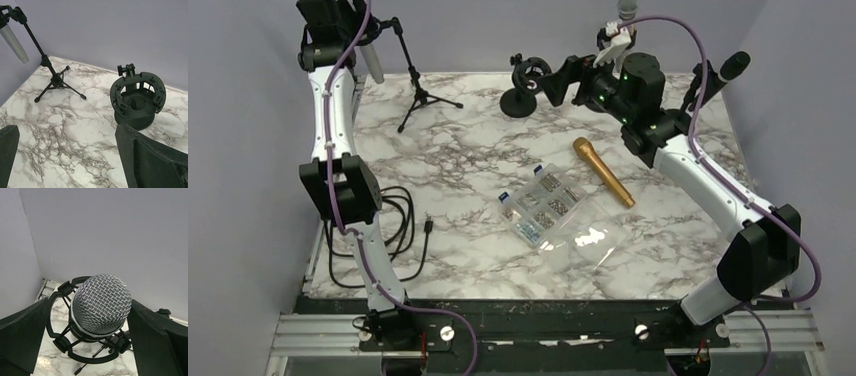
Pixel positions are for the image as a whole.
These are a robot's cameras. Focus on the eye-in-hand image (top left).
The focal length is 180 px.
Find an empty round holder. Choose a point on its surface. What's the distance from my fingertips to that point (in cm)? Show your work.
Where the fingertips would meet: at (66, 129), depth ≈ 14.9 cm
Empty round holder: at (134, 117), depth ≈ 37.3 cm
Forward = object depth - fingertip depth = 37.3 - 14.9 = 22.4 cm
Right of the fingertips ≈ 13.2 cm
Down from the fingertips ≈ 0.5 cm
Straight-line distance = √(forward² + right² + down²) = √(22.4² + 13.2² + 0.5²) = 26.0 cm
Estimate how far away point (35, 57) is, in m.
0.835
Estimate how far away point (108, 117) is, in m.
0.539
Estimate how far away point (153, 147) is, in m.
0.092
